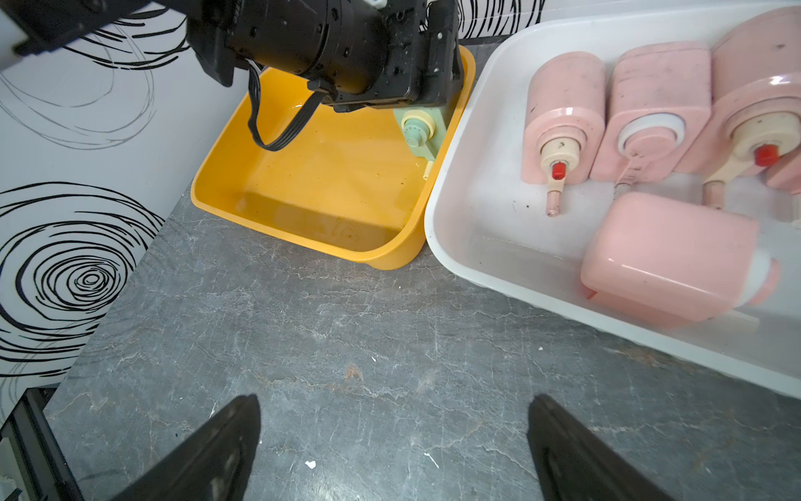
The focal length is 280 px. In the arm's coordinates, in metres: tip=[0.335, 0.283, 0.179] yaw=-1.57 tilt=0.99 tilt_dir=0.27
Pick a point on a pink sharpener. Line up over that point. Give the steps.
Pink sharpener: pixel (565, 122)
Going straight down, the gripper lands at: (469, 405)
Error right in the picture ≈ 0.103 m
Error up in the picture ≈ 0.173 m
Picture right, in the arm's axes = (cos(yaw), sin(yaw)) = (cos(-1.57), sin(-1.57)) = (0.001, -1.000)
Picture up, in the arm's axes = (-sin(yaw), cos(yaw)) = (1.000, 0.001)
Move = error right × picture right + error up × picture up = 0.103 × (0.001, -1.000) + 0.173 × (1.000, 0.001) = (0.173, -0.103) m
New position = tip + move = (0.335, 0.283) + (0.173, -0.103) = (0.508, 0.180) m
Distance to move = √(0.173² + (-0.103)²) = 0.201 m
Lined up already (within 0.02 m)? 0.201 ≥ 0.02, so no
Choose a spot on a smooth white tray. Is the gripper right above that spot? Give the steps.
Smooth white tray: pixel (496, 241)
Going straight down, the gripper lands at: (469, 405)
Error right in the picture ≈ 0.043 m
Error up in the picture ≈ 0.134 m
Picture right, in the arm's axes = (cos(yaw), sin(yaw)) = (cos(-1.57), sin(-1.57)) = (0.001, -1.000)
Picture up, in the arm's axes = (-sin(yaw), cos(yaw)) = (1.000, 0.001)
Move = error right × picture right + error up × picture up = 0.043 × (0.001, -1.000) + 0.134 × (1.000, 0.001) = (0.134, -0.043) m
New position = tip + move = (0.335, 0.283) + (0.134, -0.043) = (0.469, 0.240) m
Distance to move = √(0.134² + (-0.043)²) = 0.141 m
Lined up (within 0.02 m)? 0.141 ≥ 0.02, so no
